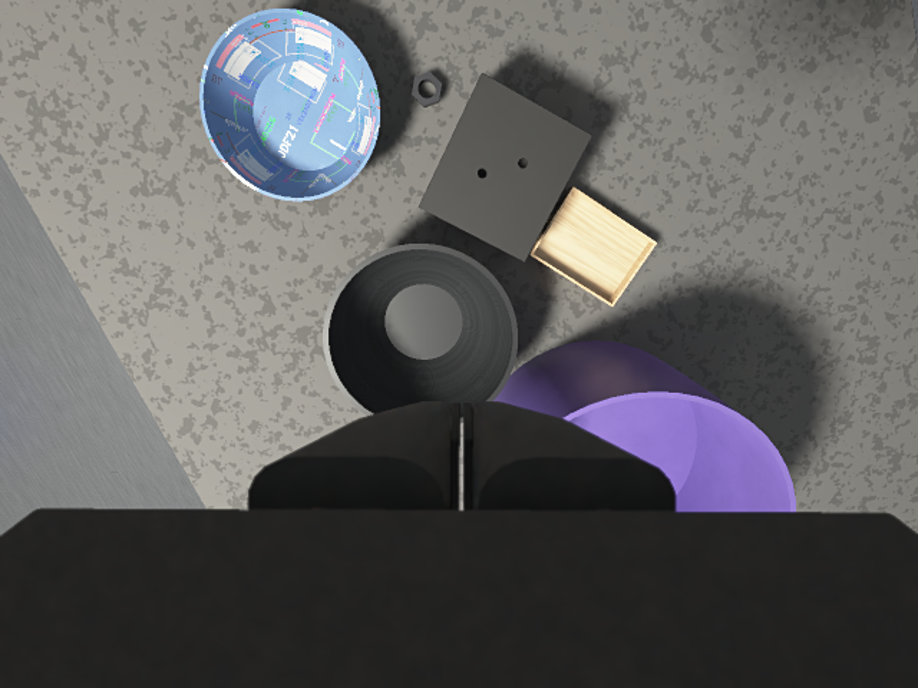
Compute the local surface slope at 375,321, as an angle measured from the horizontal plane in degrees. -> about 48°
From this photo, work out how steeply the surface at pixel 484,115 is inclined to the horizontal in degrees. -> about 0°
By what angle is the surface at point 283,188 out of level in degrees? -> about 65°
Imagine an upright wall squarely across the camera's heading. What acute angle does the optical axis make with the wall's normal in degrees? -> about 74°
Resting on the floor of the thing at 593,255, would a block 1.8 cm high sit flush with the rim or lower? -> nope
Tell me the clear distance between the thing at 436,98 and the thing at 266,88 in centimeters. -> about 3.2 cm
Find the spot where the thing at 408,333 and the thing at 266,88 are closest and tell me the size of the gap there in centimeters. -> about 4.8 cm
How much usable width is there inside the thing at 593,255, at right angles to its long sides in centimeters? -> about 5.4 cm
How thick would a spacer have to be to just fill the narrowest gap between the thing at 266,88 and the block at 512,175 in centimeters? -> about 4.2 cm
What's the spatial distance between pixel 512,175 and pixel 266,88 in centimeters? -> about 18.3 cm
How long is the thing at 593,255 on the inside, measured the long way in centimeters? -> about 7.3 cm
